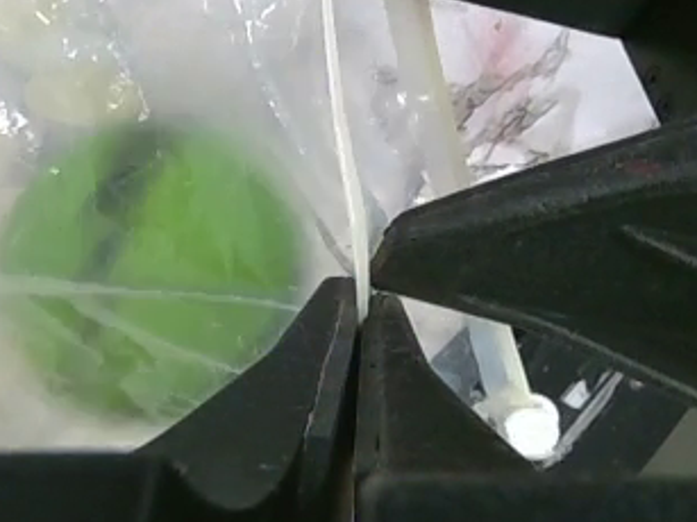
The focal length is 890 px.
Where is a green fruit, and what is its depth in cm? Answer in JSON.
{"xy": [173, 234], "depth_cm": 32.6}
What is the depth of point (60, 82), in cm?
31.1
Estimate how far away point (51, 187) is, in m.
0.311
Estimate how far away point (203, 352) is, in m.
0.330
